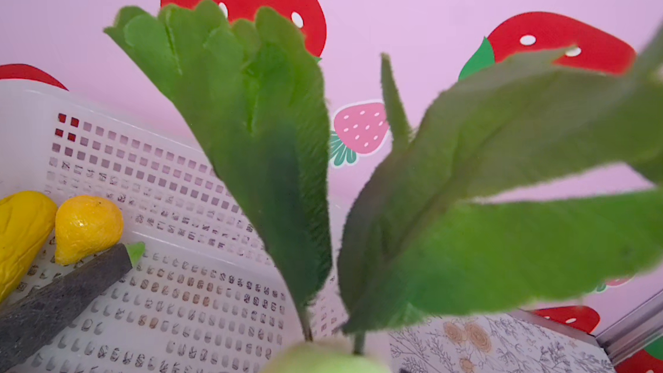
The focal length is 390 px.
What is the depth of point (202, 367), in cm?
33.1
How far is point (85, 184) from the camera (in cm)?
35.9
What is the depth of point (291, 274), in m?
0.091
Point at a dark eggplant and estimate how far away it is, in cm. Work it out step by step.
Position in the image: (17, 330)
Opposite edges: (23, 298), (49, 341)
Size in pixels = sqrt((49 - 23)^2 + (341 - 298)^2) = 50 px
True size: about 3.4 cm
Depth = focal length * true size / size in pixels = 390 * 3.4 / 50 = 26.5 cm
